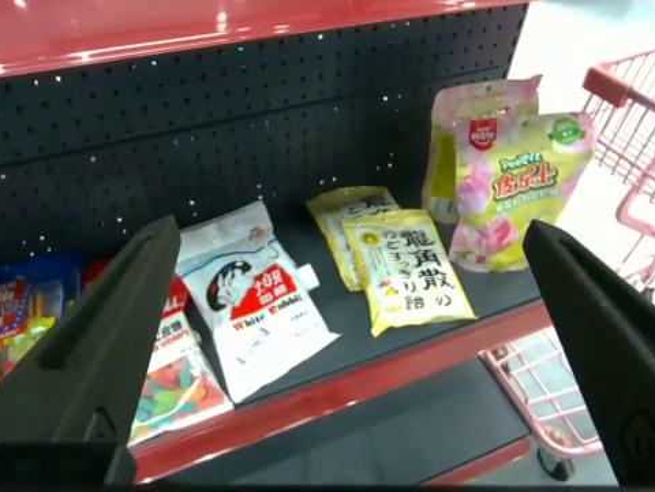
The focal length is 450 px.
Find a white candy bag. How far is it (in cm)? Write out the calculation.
Pixel: (235, 267)
Edge pixels: (205, 319), (295, 268)
Size in the image = sqrt((295 - 205)^2 + (319 - 268)^2) = 103 px
True size ≈ 12.2 cm
Depth = focal length * true size / size in the image = 450 * 12.2 / 103 = 53.3 cm
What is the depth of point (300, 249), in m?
0.624
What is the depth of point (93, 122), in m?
0.508
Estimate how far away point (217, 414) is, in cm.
46.8
